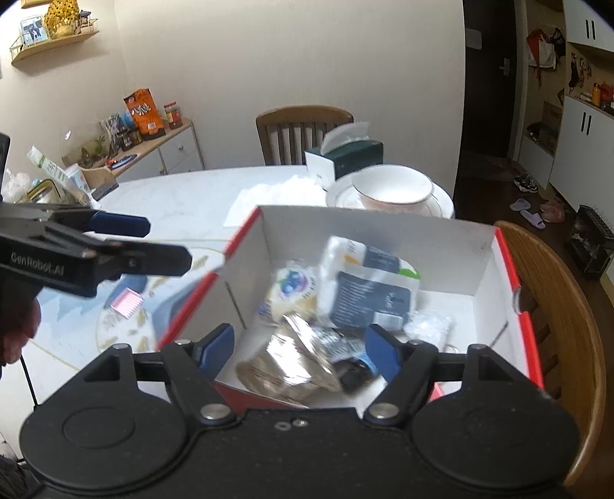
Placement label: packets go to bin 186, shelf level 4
Input: Work out which of the foil packet located at x=286, y=367 and the spot at x=281, y=37 is closer to the camera. Tell me briefly.
Output: Going with the foil packet located at x=286, y=367.
Input: Kindly provide the distance between the foil packet located at x=286, y=367 and the spot at x=463, y=161. Use cm. Tell me briefly.
Output: They're about 274.7 cm apart.
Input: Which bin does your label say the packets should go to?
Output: Bin 186
Input: camera to the spot at x=340, y=341 distance pls
Use cm. Tell me briefly.
Output: 28.8 cm or so.
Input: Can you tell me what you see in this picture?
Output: An open white box with red edges holds several packets on a table, with black gripper jaws in front of it, another gripper held by a hand at the left, and wooden chairs around the table.
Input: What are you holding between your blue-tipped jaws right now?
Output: Nothing, they're empty.
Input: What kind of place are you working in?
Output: I'm at a white-topped table in a room of a home.
